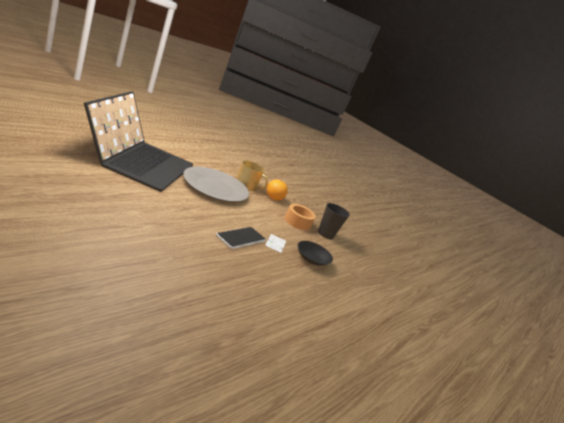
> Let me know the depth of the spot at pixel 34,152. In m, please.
Approx. 1.25 metres.
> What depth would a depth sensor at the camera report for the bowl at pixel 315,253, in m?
Approx. 1.37 metres.
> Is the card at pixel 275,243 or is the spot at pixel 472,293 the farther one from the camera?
The spot at pixel 472,293.
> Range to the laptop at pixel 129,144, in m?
Approx. 1.50 metres.
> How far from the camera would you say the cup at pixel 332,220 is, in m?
Approx. 1.48 metres.
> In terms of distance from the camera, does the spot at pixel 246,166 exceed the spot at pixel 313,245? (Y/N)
Y.
